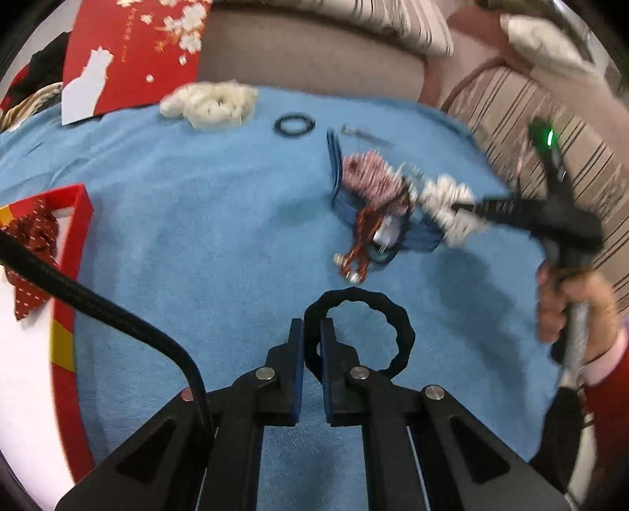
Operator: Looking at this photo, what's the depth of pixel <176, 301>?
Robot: Roughly 128 mm.
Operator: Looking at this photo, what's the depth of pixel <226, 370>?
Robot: Roughly 118 mm.
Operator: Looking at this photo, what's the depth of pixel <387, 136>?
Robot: Roughly 337 mm.
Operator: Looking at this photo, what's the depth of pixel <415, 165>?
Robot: Roughly 307 mm.
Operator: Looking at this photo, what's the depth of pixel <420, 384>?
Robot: Roughly 145 mm.
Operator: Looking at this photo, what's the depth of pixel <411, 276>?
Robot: Roughly 197 mm.
